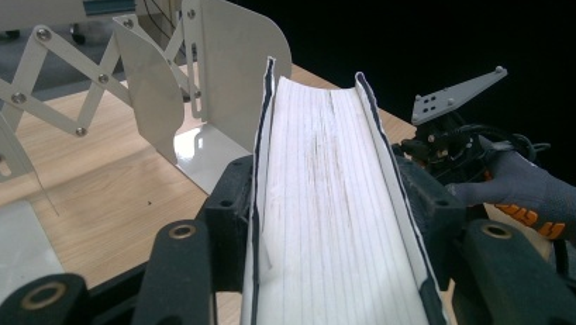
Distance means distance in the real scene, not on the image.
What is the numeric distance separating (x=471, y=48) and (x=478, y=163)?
57.8cm

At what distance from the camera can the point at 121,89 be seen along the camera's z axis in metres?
0.325

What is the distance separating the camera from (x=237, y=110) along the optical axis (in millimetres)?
377

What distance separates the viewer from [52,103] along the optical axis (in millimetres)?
420

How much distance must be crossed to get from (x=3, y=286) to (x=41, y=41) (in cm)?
19.9

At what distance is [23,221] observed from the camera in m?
0.281

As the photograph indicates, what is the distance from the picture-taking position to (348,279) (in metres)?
0.070

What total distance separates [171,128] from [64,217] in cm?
13.2

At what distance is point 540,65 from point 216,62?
675 millimetres

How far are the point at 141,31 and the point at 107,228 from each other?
19.8 cm

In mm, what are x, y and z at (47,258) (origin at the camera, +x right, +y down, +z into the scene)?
(-207, 83, 261)

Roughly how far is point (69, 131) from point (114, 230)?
112mm

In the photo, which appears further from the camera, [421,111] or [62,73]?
[62,73]

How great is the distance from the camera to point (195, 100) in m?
0.404

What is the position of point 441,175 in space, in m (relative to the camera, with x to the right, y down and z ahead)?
(0.154, 0.013, 0.305)

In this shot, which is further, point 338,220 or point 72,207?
point 72,207

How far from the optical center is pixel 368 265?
7.2 centimetres

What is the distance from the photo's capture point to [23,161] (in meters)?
0.281

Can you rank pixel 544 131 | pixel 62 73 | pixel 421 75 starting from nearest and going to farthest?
pixel 544 131 < pixel 421 75 < pixel 62 73

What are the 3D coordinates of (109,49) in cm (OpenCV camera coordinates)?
(-17.5, -11.0, 29.6)

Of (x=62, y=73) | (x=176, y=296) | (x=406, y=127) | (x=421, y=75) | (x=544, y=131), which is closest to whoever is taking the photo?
(x=176, y=296)

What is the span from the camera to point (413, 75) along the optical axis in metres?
0.870

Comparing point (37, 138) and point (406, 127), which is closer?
point (37, 138)
